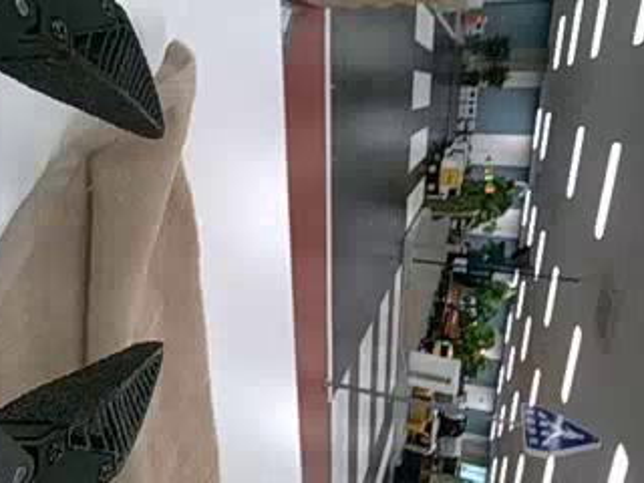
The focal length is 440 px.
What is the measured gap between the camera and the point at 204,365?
1.360 feet

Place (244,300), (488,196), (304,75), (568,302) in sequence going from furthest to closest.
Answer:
(488,196) → (568,302) → (304,75) → (244,300)

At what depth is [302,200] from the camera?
2.843m

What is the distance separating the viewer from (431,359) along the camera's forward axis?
7.823 meters

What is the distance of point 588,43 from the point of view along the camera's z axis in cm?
783.3

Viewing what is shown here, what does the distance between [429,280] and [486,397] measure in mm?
6253

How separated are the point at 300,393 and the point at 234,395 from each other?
293.5 cm

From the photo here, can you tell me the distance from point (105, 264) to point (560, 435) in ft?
11.364

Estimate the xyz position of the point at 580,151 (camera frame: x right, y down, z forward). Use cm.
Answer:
(456.6, -158.3, 752.7)

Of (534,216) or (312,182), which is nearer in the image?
(312,182)

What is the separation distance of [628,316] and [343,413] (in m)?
3.175

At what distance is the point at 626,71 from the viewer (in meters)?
5.431

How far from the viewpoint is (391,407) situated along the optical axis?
7.115 m

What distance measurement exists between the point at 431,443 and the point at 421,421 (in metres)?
0.490

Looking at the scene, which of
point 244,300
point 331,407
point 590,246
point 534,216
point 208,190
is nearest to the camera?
point 208,190

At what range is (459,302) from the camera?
13.305 m

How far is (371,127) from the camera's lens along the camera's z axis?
4.324 m

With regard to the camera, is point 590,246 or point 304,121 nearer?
point 304,121

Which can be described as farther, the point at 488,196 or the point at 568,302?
the point at 488,196

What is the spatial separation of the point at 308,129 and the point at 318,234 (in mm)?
777

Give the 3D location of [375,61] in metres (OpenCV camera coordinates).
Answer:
(0.524, -1.767, 4.242)

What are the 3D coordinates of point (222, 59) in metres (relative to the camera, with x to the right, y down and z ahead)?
(-0.099, -0.183, 0.436)

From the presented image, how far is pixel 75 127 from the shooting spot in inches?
12.17
